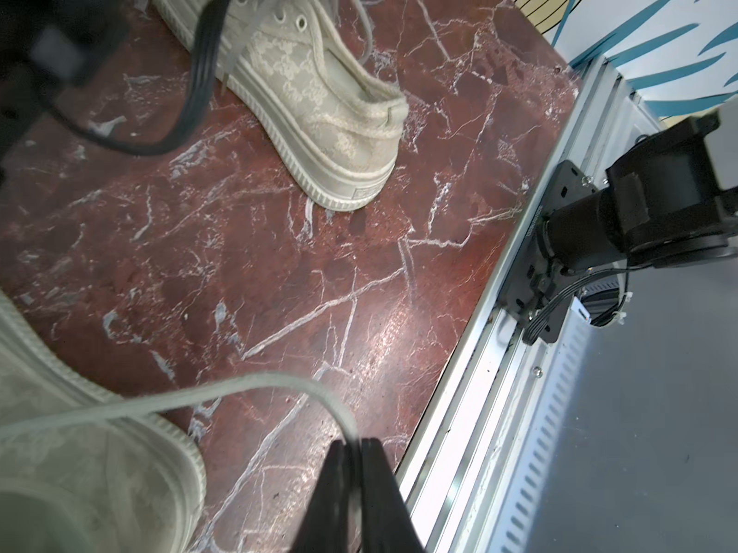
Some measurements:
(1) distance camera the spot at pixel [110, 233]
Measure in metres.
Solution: 0.194 metres.
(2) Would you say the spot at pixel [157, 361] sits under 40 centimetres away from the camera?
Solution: Yes.
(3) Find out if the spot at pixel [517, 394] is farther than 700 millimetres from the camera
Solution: No.
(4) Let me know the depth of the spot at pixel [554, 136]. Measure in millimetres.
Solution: 391 millimetres.
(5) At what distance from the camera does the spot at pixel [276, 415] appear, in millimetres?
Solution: 213 millimetres.
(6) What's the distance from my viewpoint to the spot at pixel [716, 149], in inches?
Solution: 7.8 inches.
